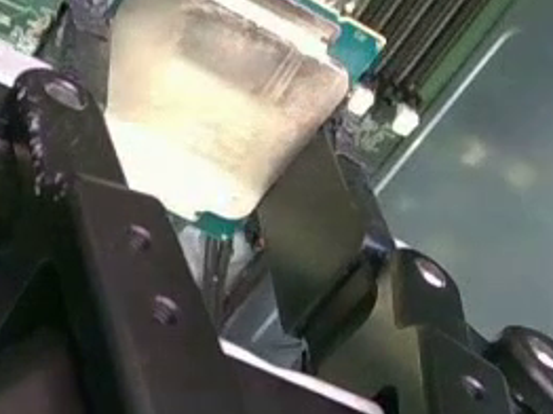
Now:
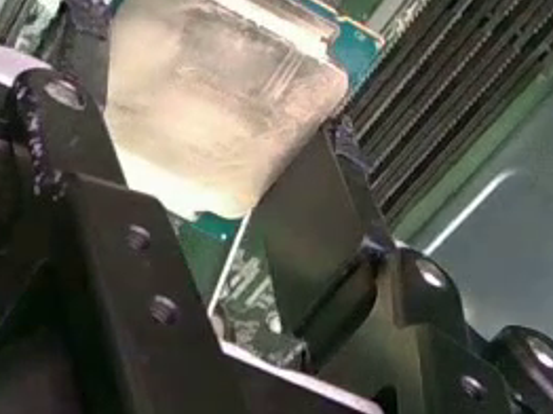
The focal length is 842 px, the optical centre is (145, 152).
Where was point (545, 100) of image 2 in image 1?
out of view
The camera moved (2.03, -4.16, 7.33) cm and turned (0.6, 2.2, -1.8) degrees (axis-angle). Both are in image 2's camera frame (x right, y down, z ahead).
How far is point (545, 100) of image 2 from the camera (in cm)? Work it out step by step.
Match in image 1: out of view, so can't triangulate
Estimated depth ≈ 22.8 cm
